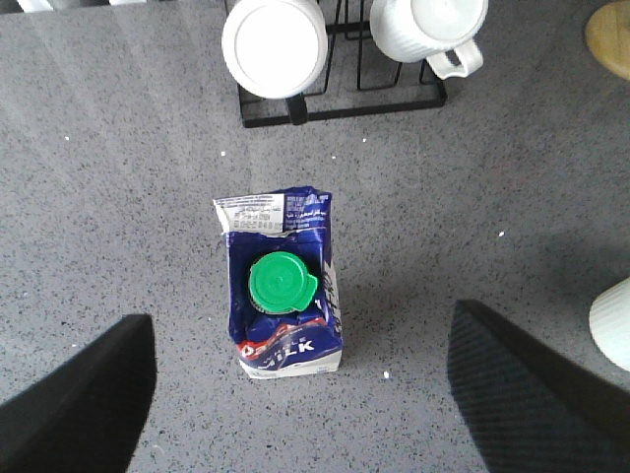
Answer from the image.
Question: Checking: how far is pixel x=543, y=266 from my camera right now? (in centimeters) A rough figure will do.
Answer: It's about 46 cm away.

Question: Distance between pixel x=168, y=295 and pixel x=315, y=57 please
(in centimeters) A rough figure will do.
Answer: ~25 cm

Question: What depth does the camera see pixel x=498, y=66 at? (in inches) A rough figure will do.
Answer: The camera is 22 in from pixel x=498, y=66.

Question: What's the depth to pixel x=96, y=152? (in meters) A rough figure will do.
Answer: The camera is 0.51 m from pixel x=96, y=152.

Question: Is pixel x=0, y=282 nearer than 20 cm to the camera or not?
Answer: No

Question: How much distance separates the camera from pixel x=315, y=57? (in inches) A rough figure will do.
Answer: 16 in, roughly.

